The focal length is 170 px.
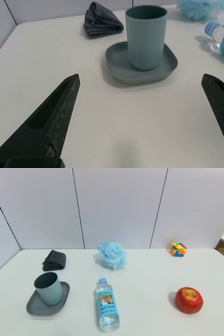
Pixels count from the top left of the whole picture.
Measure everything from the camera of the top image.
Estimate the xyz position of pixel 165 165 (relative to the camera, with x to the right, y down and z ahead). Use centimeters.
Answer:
(6.4, 9.7, 19.4)

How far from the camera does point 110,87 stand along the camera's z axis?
305 mm

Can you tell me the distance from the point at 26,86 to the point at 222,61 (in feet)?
1.292

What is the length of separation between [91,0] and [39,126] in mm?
570

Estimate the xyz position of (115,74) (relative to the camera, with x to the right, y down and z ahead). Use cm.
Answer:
(0.7, -1.7, 30.1)

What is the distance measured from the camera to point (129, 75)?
12.53 inches

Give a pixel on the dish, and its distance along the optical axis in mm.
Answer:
(116, 63), 348 mm

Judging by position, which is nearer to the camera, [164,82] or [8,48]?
[164,82]

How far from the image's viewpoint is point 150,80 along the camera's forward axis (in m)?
0.304

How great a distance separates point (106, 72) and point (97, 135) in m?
0.140

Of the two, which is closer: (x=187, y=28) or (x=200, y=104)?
(x=200, y=104)

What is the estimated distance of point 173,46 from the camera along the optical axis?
0.383 metres

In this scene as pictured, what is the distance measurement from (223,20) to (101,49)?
14.46 inches

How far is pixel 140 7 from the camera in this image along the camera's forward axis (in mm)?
300

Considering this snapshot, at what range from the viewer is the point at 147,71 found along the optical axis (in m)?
0.321

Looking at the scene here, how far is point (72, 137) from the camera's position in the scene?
0.239 m

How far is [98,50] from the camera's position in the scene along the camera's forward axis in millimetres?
405

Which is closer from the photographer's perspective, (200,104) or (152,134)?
(152,134)
